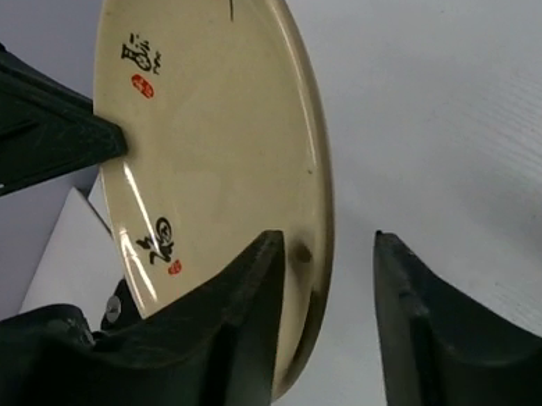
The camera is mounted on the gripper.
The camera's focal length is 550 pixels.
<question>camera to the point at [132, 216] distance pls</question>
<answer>About 9.0 in from the camera.</answer>
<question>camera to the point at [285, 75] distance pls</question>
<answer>About 5.2 in from the camera.</answer>
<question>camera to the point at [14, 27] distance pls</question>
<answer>About 24.2 in from the camera.</answer>
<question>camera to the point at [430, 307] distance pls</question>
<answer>About 3.5 in from the camera.</answer>
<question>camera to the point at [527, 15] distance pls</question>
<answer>About 13.6 in from the camera.</answer>
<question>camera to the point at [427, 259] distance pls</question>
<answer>About 14.8 in from the camera.</answer>
